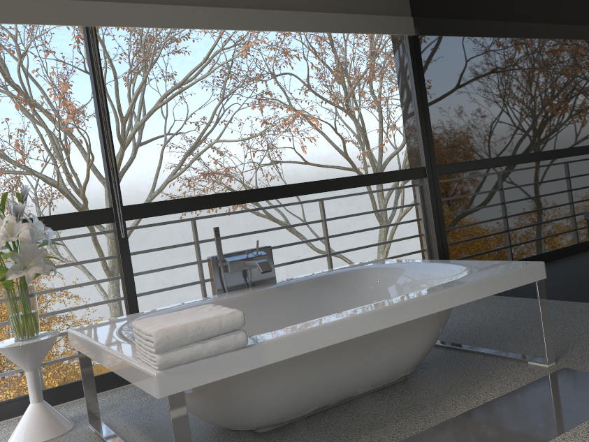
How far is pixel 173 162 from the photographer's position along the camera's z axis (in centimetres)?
556

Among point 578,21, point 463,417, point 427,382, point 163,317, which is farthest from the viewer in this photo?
point 578,21

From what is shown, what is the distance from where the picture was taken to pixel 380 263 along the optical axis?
381 cm

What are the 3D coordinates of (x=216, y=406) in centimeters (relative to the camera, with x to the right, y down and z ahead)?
(-31, 74, 251)

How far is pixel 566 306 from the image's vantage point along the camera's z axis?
4080mm

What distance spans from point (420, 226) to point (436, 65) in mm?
4526

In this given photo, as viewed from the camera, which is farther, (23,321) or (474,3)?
(474,3)

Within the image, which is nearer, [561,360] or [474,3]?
[561,360]

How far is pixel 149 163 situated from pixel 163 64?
3.15 feet

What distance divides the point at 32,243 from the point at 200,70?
566 inches

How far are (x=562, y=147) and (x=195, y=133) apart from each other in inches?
126

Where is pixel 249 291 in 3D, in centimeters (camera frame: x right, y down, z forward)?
(-25, 39, 347)

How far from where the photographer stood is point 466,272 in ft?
10.1

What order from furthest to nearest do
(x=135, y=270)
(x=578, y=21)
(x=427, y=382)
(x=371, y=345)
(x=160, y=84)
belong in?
(x=160, y=84), (x=135, y=270), (x=578, y=21), (x=427, y=382), (x=371, y=345)

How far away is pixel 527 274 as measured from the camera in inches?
114

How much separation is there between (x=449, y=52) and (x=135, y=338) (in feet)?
11.9

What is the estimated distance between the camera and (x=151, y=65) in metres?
16.0

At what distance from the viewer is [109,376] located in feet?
12.4

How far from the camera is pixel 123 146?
53.1 ft

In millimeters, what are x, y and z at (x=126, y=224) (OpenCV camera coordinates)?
(-1426, 29, 5340)

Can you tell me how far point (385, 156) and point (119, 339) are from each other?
4854 mm

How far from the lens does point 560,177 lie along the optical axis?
4136 mm

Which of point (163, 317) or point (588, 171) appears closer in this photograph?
point (163, 317)
